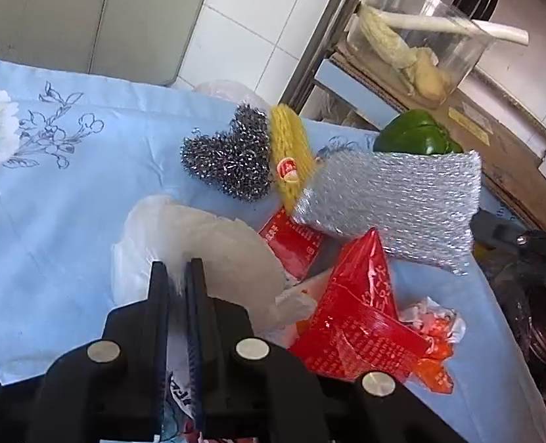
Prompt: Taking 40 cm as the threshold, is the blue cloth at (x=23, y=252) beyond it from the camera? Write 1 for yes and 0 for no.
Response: 0

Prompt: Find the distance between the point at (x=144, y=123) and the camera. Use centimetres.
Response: 29.9 cm

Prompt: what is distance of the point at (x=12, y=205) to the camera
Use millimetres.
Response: 204 mm

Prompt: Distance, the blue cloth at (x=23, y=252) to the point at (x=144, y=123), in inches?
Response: 5.9 in

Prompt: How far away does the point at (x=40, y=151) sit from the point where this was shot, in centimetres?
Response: 23.8 cm

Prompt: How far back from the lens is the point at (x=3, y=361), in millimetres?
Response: 151 mm

